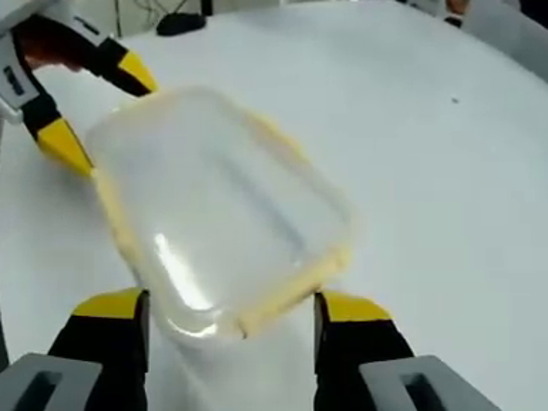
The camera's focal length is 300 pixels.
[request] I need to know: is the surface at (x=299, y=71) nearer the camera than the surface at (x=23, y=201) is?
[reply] No
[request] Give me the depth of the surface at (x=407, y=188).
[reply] 26.1 cm
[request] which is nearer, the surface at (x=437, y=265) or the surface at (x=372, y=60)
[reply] The surface at (x=437, y=265)
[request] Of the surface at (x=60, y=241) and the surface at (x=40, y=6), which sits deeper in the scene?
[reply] The surface at (x=60, y=241)
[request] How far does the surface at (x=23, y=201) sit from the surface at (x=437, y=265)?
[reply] 36.5 cm
